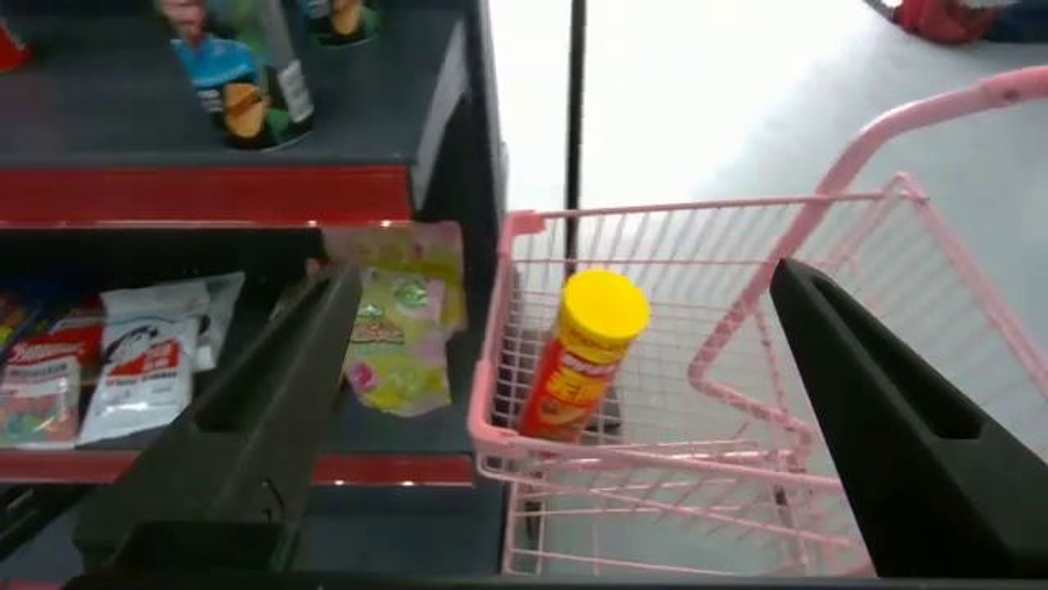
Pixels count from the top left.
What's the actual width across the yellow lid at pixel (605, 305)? Best guess: 6.7 centimeters.
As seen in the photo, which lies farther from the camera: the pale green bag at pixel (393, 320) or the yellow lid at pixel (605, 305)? My answer is the pale green bag.
